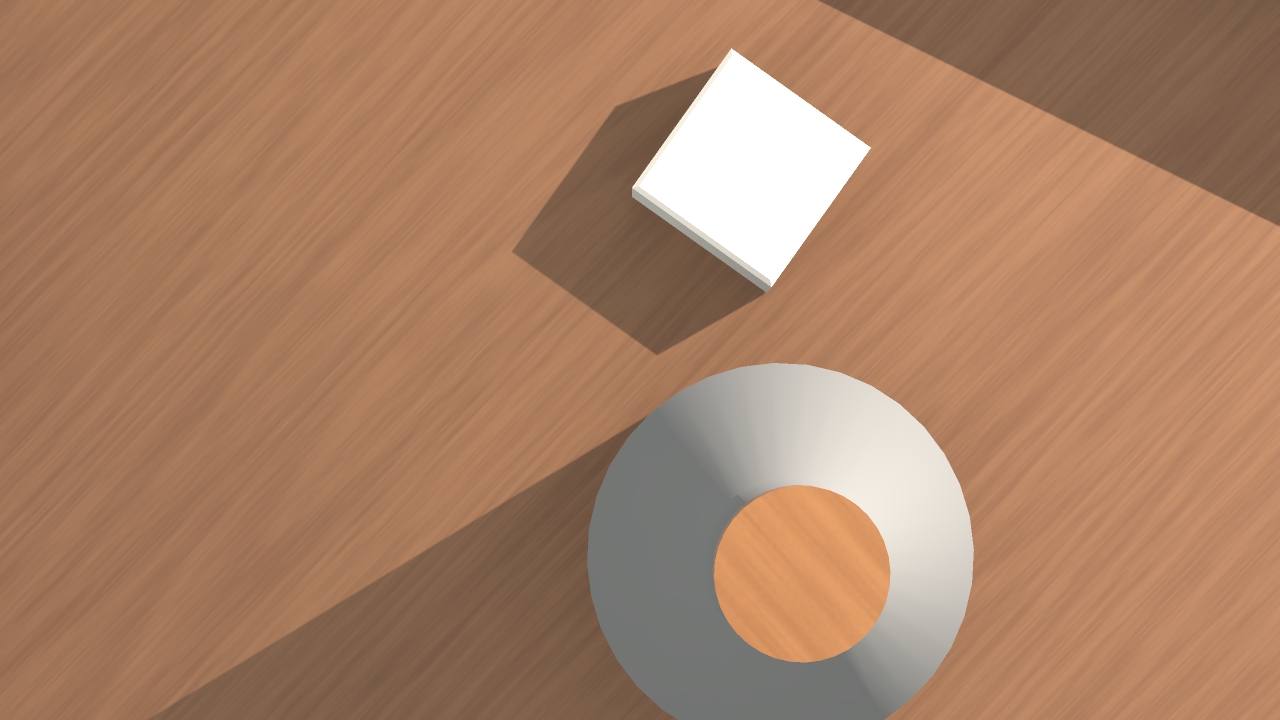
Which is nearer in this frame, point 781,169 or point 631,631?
point 631,631

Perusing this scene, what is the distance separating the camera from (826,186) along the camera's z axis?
3.284 feet

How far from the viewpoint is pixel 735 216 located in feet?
3.28

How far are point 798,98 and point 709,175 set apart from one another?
27 mm

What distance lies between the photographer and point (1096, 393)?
1.04 metres

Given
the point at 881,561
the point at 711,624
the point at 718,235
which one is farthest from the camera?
the point at 718,235

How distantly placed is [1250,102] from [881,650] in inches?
10.52

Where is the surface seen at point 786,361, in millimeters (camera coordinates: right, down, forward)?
(35, 0, 1040)

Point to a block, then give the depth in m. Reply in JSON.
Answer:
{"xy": [749, 170], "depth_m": 1.001}

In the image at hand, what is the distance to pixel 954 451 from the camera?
1.04m

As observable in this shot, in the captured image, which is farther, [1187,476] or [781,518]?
[1187,476]

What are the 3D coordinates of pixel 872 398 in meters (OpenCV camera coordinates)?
(0.045, 0.008, 0.849)

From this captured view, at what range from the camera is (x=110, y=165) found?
1041mm

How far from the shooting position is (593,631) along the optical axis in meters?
1.04

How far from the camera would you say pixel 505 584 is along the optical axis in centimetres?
103.9

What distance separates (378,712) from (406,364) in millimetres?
83

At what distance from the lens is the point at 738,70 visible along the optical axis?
3.286 feet

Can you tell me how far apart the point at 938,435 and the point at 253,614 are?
0.556 feet
